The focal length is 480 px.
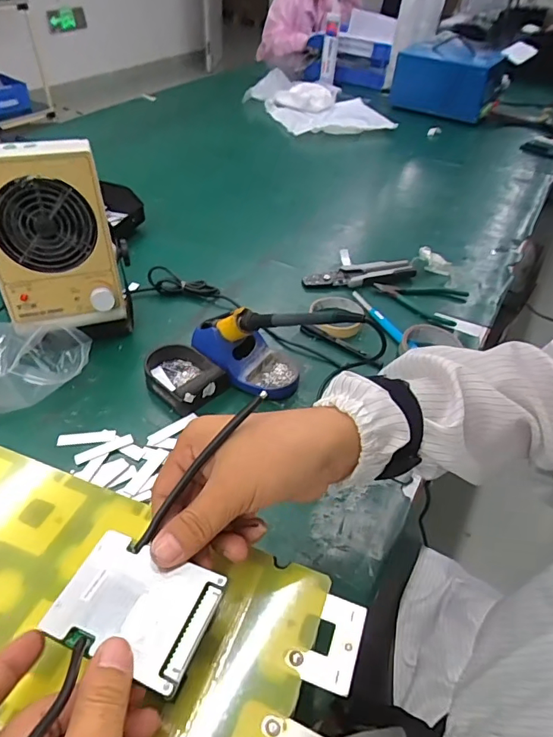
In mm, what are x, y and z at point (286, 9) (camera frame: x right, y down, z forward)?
(42, -1445, 1916)

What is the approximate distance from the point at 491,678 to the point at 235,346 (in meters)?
0.418

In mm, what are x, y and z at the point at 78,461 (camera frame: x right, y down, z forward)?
(-218, 103, 526)

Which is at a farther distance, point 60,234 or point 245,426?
point 60,234

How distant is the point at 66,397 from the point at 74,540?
12.40 inches

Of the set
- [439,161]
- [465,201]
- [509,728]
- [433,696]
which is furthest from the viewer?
[439,161]

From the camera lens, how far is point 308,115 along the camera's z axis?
1.332 meters

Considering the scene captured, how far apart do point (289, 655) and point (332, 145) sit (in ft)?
4.140

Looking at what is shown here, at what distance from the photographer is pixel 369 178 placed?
1166mm

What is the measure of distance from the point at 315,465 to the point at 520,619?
21.3cm

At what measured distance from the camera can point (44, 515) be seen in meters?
0.330

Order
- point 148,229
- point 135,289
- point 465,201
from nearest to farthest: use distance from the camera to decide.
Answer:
1. point 135,289
2. point 148,229
3. point 465,201

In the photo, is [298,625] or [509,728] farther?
[509,728]

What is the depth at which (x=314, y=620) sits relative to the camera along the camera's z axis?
0.287 metres

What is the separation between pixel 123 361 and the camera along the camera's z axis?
25.59 inches

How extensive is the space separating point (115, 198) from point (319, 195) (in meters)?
0.424

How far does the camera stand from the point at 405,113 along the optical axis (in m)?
1.462

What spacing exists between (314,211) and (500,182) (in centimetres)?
50.1

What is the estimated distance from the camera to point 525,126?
4.909ft

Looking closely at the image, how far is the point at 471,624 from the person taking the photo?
517mm

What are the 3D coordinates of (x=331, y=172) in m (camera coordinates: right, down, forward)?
(0.132, -0.472, 1.143)

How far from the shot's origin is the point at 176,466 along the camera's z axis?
0.290 metres
